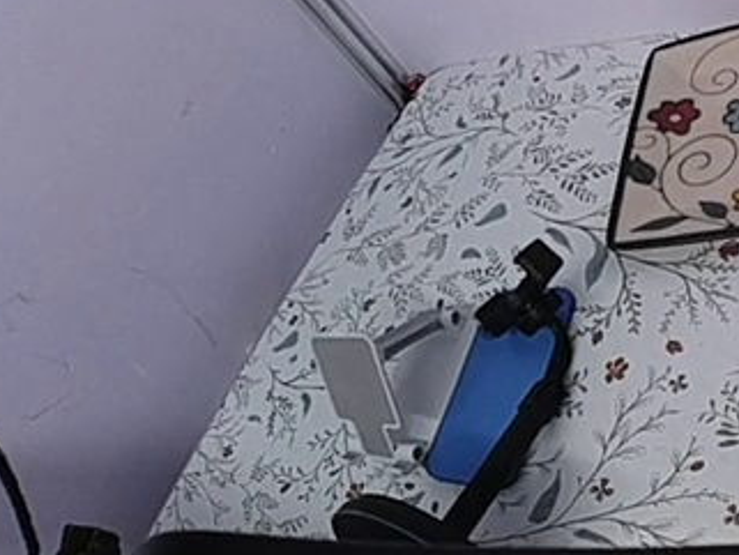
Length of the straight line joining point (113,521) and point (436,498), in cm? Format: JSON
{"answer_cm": 41.2}
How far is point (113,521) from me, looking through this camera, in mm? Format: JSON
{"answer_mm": 751}
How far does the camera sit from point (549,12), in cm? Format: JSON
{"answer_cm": 69.6}
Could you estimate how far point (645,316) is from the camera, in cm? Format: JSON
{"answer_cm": 46.8}
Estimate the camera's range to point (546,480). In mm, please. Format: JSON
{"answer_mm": 447}
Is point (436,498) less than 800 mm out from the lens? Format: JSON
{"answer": true}
